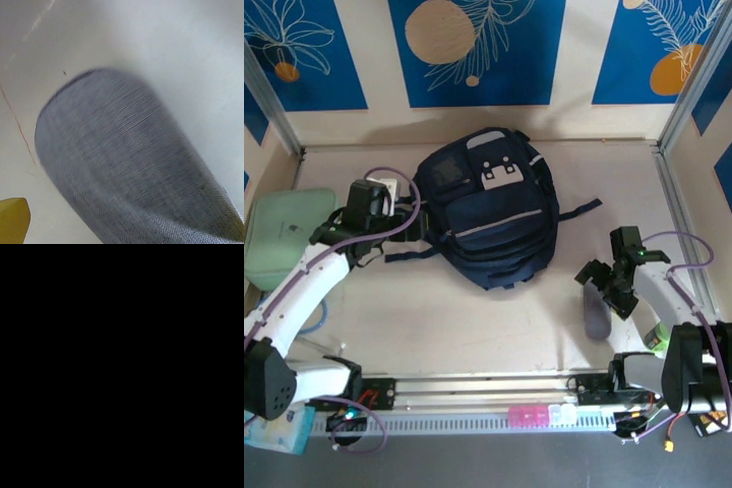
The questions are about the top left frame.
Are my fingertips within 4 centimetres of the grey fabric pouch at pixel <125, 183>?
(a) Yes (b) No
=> a
